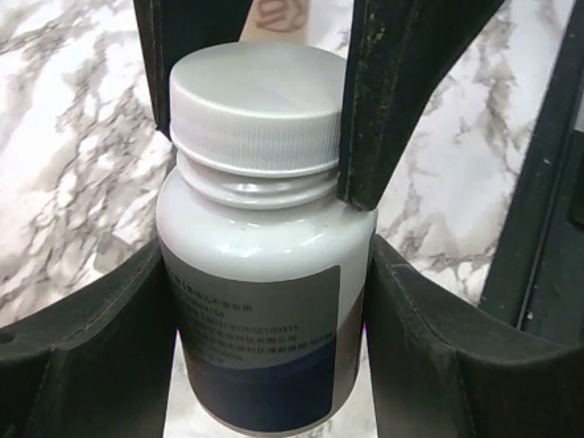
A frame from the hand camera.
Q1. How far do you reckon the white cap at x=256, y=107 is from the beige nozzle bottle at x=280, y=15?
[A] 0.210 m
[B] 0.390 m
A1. [B] 0.390 m

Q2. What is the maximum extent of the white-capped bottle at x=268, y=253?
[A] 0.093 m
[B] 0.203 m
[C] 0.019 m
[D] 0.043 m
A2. [A] 0.093 m

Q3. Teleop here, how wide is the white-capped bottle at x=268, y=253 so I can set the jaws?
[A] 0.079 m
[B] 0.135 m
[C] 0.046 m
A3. [C] 0.046 m

